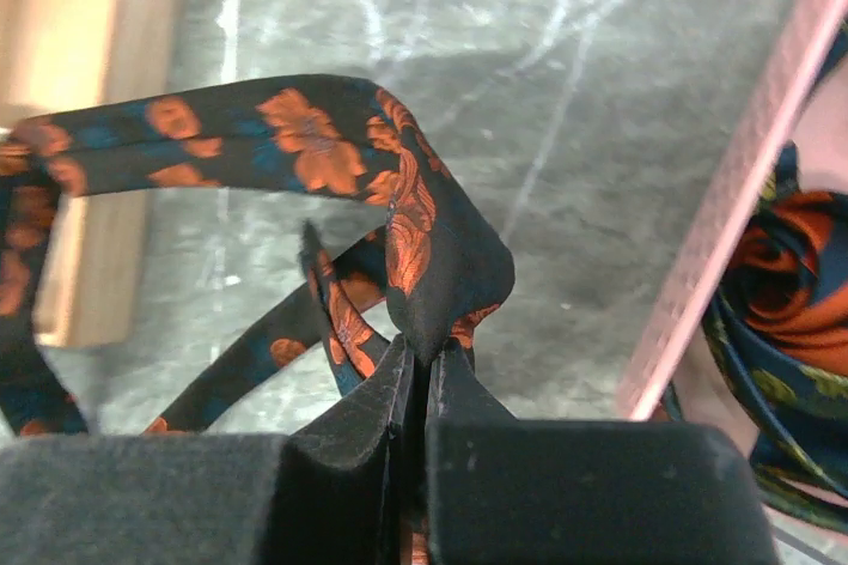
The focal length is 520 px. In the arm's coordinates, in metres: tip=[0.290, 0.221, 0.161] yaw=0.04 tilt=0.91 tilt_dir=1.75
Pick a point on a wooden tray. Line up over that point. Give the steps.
Wooden tray: at (34, 56)
Spot straight below the gripper: (487, 324)
Offset right in the image ≈ -0.291 m
Offset up in the image ≈ 0.170 m
Image right, in the arm's axes = (cos(yaw), sin(yaw)) = (cos(0.04), sin(0.04)) = (0.999, 0.040)
Image up, in the arm's axes = (-sin(yaw), cos(yaw)) = (-0.040, 0.999)
Move = offset right × image right + offset up × image up = -0.291 × (0.999, 0.040) + 0.170 × (-0.040, 0.999) = (-0.298, 0.158) m
Target = tip + move = (0.290, 0.221) + (-0.298, 0.158) = (-0.008, 0.379) m
Length of the move = √((-0.298)² + 0.158²) = 0.337 m
Already lined up (within 0.02 m)? 0.337 ≥ 0.02, so no
